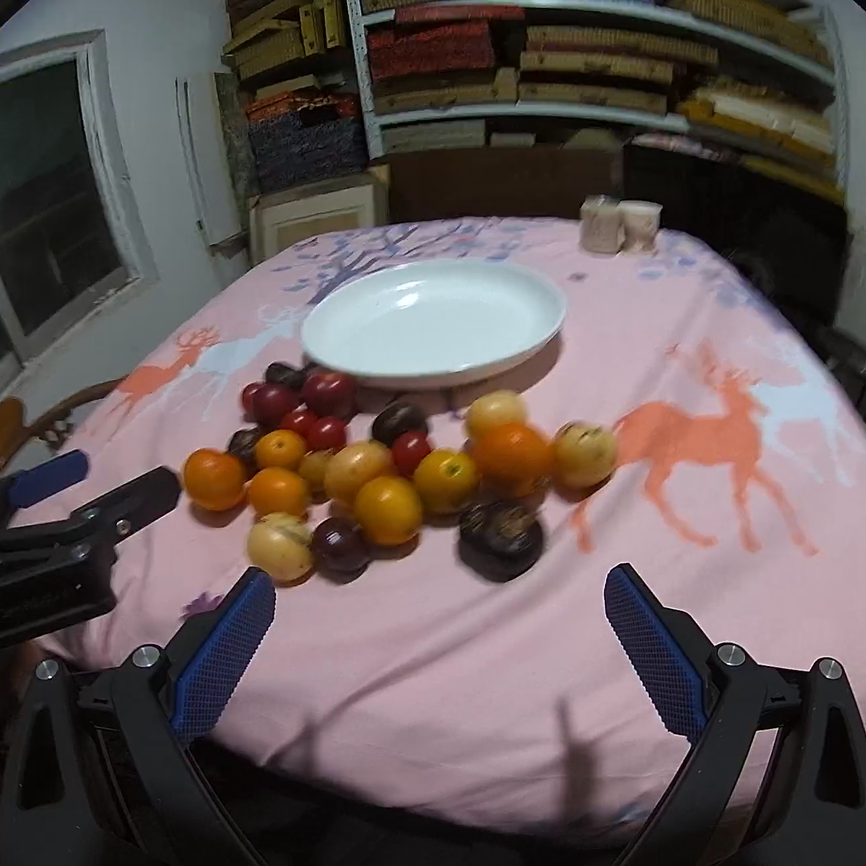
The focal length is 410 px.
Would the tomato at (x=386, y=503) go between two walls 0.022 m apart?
no
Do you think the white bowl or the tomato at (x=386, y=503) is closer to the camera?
the tomato
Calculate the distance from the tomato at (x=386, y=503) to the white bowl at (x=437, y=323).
0.255 m
